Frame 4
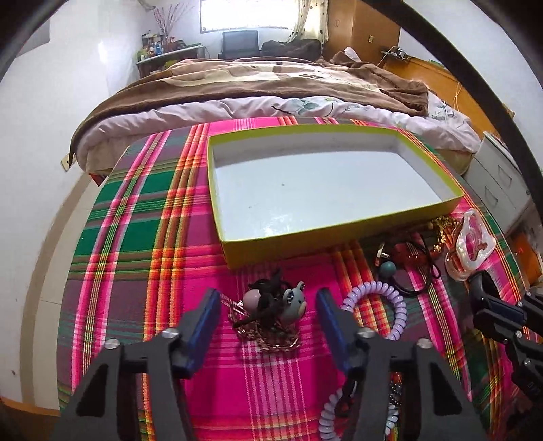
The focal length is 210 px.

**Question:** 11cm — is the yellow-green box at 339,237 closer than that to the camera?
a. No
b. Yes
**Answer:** a. No

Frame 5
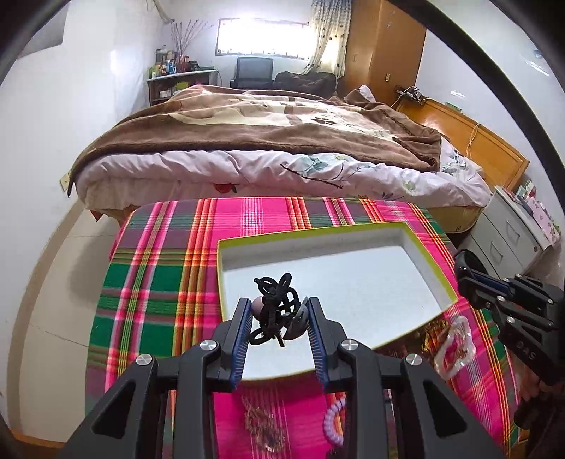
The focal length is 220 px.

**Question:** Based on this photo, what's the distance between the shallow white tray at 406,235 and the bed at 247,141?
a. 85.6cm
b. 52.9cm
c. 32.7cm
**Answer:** b. 52.9cm

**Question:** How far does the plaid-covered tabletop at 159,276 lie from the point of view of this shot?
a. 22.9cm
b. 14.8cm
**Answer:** a. 22.9cm

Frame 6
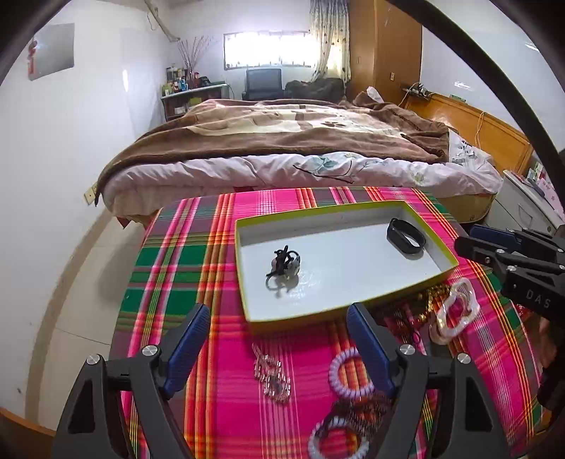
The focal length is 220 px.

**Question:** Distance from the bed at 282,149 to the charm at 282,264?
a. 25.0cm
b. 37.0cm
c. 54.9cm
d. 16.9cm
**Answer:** c. 54.9cm

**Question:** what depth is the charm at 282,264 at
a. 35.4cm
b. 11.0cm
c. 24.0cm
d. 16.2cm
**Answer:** c. 24.0cm

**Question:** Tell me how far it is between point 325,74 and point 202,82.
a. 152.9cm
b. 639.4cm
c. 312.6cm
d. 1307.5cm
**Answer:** a. 152.9cm

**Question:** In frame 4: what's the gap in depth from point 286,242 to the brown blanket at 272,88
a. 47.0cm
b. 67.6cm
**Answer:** a. 47.0cm

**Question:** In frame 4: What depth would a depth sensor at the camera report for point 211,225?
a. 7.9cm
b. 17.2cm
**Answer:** b. 17.2cm

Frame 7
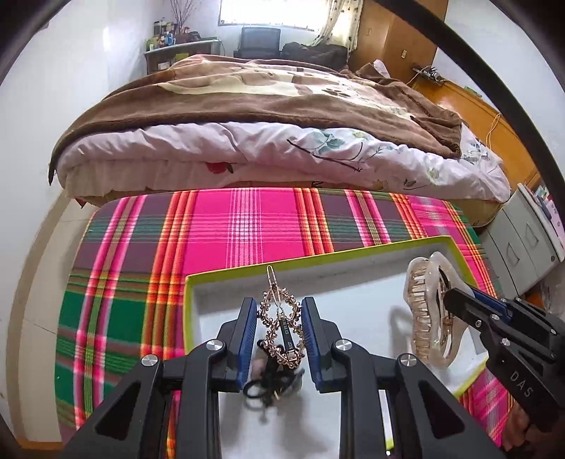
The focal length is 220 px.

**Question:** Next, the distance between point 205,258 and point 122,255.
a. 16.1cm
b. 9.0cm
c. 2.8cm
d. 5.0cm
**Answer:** b. 9.0cm

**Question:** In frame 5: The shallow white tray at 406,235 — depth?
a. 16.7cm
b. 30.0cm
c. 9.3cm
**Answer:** b. 30.0cm

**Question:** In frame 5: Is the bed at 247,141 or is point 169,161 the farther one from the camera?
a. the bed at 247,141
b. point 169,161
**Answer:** a. the bed at 247,141

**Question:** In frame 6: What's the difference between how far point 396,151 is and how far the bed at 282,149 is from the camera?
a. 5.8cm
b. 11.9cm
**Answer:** b. 11.9cm

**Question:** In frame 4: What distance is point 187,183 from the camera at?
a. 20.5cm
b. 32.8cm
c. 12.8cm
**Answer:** a. 20.5cm

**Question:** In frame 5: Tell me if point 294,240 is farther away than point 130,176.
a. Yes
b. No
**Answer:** b. No

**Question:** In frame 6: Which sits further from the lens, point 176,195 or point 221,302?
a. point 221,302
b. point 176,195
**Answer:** b. point 176,195

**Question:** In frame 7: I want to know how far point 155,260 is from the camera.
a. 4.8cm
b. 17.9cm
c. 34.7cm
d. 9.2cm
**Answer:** b. 17.9cm

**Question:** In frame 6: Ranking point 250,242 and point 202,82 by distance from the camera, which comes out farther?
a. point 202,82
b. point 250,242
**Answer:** a. point 202,82

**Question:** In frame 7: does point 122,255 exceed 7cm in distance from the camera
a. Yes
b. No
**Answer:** a. Yes

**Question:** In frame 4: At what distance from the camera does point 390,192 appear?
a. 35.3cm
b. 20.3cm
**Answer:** b. 20.3cm

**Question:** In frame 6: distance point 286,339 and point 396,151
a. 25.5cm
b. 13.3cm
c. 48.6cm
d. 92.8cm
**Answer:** d. 92.8cm

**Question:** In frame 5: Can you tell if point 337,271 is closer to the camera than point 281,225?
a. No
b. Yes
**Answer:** b. Yes

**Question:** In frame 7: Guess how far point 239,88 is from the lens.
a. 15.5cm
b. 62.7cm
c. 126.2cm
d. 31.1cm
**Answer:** b. 62.7cm

